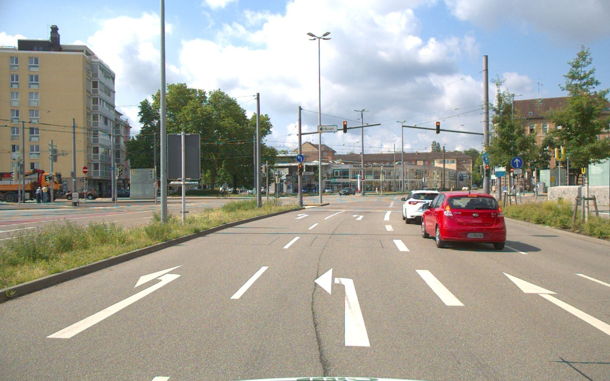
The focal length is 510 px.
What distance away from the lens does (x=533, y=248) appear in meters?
13.4

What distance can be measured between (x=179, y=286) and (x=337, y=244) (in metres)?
6.45

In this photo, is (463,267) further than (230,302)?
Yes

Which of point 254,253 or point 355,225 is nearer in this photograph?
point 254,253

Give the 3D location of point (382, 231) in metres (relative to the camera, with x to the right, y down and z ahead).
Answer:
(2.53, 1.46, 17.93)

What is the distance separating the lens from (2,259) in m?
7.92

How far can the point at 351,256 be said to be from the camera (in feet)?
37.4

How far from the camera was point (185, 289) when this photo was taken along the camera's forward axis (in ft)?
24.8

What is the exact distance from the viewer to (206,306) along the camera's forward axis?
21.9ft

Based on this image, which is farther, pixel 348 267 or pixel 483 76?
pixel 483 76

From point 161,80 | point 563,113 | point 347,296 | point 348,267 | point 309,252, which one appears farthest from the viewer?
point 563,113

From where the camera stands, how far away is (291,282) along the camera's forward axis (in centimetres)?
841

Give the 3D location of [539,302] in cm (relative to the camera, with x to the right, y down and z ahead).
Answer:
(316, 151, 708)

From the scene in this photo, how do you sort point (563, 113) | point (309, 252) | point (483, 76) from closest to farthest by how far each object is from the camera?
point (309, 252) → point (563, 113) → point (483, 76)

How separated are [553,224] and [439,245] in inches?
341

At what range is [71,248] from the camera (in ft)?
38.1

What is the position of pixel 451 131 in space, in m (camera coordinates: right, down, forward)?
(10.56, -3.99, 38.16)

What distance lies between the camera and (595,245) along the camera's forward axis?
1425 centimetres

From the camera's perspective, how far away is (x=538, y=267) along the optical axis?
1031cm

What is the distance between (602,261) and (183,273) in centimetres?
899

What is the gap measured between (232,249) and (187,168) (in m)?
7.31

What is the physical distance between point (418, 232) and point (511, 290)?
10.1 metres

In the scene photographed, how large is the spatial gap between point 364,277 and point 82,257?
5233 mm
